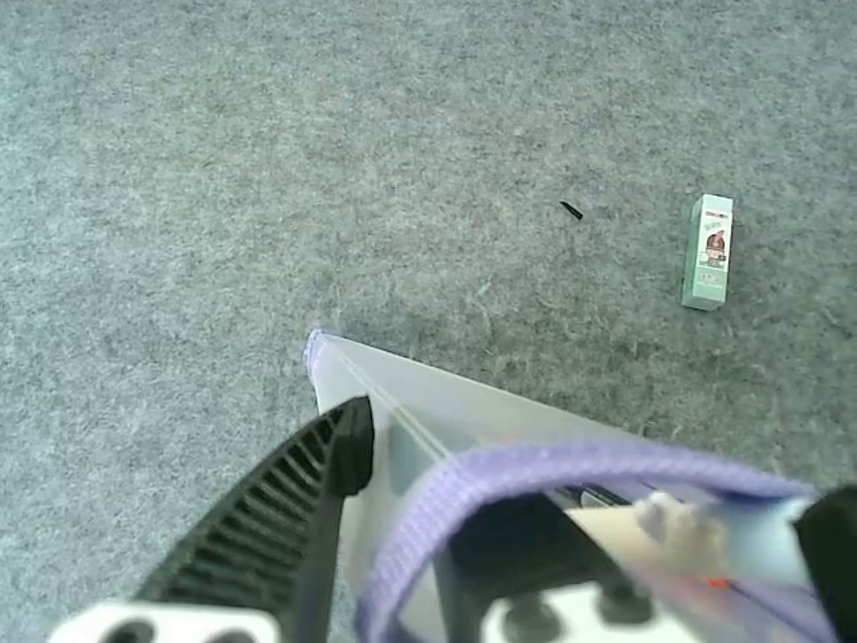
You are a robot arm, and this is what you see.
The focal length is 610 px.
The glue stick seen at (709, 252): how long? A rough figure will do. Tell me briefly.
5 cm end to end.
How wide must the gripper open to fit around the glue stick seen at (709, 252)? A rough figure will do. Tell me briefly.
Looks like 2 cm.
